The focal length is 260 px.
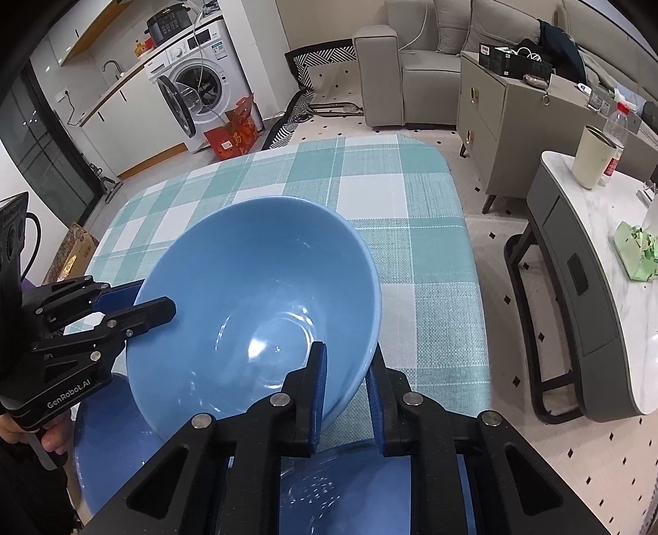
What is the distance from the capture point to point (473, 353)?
0.168 m

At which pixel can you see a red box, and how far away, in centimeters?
(235, 134), 121.1 centimeters

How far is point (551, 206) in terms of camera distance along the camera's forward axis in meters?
0.392

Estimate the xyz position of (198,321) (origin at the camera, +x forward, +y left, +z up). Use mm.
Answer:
(182, 103, -41)

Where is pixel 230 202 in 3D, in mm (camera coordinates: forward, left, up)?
(336, 138, 92)

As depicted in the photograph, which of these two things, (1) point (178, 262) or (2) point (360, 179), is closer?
(1) point (178, 262)

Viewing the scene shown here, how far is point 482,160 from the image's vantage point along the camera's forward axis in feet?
2.165

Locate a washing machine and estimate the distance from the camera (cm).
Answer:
(201, 91), 116.2 cm

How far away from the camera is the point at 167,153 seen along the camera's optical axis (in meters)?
1.691

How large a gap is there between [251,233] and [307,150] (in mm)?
231

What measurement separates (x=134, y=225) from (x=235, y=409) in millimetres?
441

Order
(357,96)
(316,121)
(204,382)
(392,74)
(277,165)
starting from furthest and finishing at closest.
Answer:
(357,96) → (316,121) → (392,74) → (277,165) → (204,382)

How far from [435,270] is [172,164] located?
211.9 cm

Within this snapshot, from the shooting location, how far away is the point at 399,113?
3.492 feet

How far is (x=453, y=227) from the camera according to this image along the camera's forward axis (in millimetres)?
233

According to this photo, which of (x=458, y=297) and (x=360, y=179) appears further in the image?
(x=360, y=179)

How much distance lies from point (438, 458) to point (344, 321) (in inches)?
4.36

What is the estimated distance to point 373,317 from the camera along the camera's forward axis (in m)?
0.112

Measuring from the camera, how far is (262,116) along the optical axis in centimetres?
138.9
